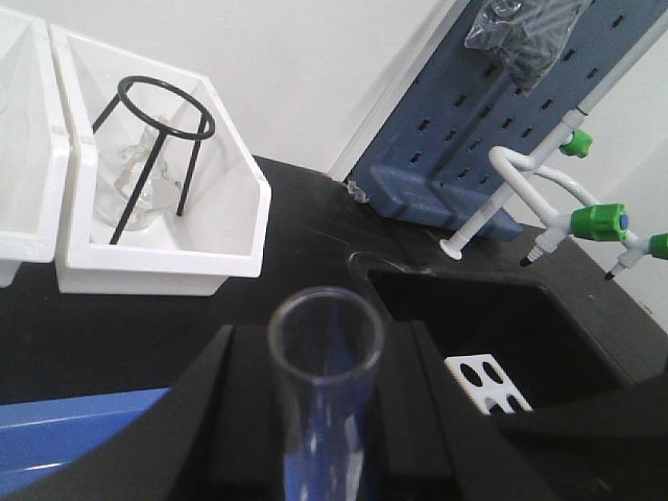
Judging from the image, how far is the spot at pixel (137,189) from the spot at pixel (525,124) (mm)? No need to be exact.
Answer: 723 millimeters
Judging from the image, how far is the spot at pixel (280,479) from the spot at pixel (158,33) (mm)? No need to be exact.
Answer: 566 millimeters
Judging from the image, how far is the spot at pixel (230,136) from the spot at pixel (438,123) (mm)? No need to be exact.
Answer: 432 millimeters
